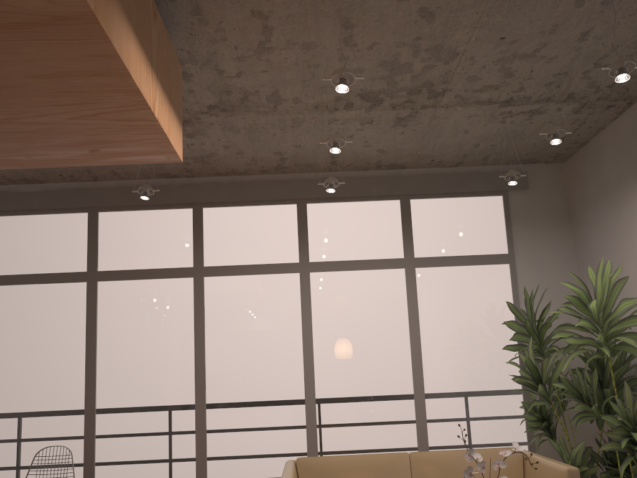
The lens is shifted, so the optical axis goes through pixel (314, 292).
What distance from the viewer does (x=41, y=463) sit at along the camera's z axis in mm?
4762

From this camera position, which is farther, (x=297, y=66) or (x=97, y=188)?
(x=97, y=188)

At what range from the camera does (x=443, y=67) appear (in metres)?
3.67

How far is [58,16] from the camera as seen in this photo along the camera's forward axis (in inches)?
72.0

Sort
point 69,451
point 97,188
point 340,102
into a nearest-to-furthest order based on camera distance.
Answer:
point 340,102, point 69,451, point 97,188

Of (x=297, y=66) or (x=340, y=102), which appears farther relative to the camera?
(x=340, y=102)

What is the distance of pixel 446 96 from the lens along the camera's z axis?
405 centimetres

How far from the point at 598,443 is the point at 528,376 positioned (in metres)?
0.70

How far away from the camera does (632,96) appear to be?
4.19 meters

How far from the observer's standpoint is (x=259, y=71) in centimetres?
362

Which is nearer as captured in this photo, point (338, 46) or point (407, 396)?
point (338, 46)

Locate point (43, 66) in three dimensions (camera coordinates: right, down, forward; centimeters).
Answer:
(-104, -87, 211)

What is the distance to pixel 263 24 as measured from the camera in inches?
124

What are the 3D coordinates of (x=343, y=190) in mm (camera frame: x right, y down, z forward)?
(287, -1001, 5380)

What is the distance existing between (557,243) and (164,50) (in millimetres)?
4131

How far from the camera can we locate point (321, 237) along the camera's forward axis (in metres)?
5.35

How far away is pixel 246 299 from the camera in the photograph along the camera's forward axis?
525 centimetres

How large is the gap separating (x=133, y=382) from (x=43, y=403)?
84cm

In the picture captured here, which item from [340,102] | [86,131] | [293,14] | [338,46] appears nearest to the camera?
[86,131]

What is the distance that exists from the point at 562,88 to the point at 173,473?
178 inches

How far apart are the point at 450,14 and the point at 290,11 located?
0.91 meters

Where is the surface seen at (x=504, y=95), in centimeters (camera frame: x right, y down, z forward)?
(142, -146, 409)

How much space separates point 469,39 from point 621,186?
2074mm
